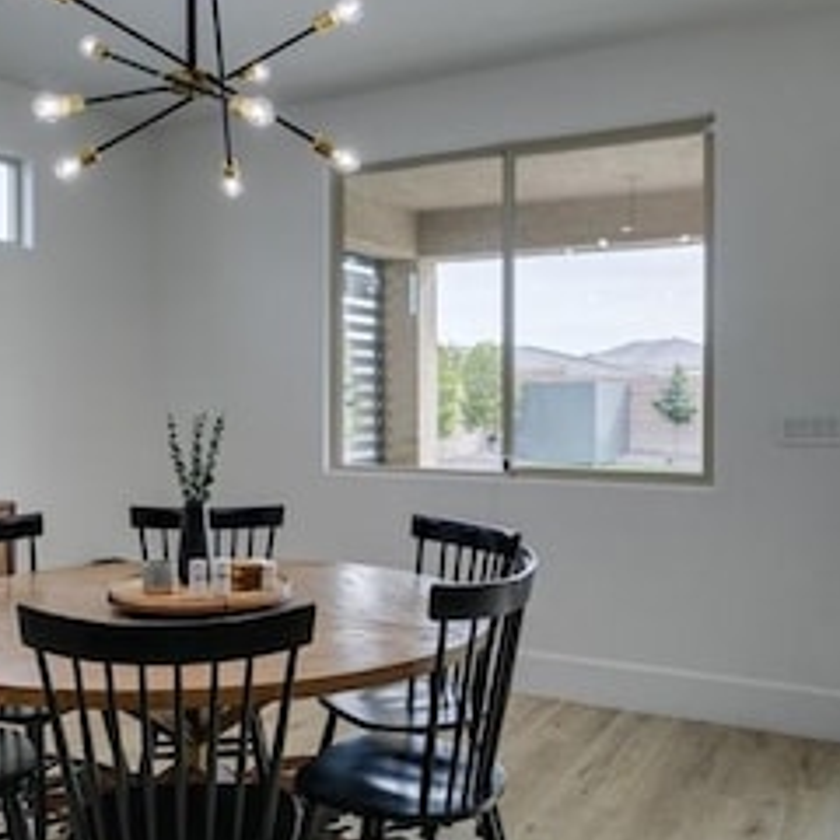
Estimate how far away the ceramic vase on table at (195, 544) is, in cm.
260.9
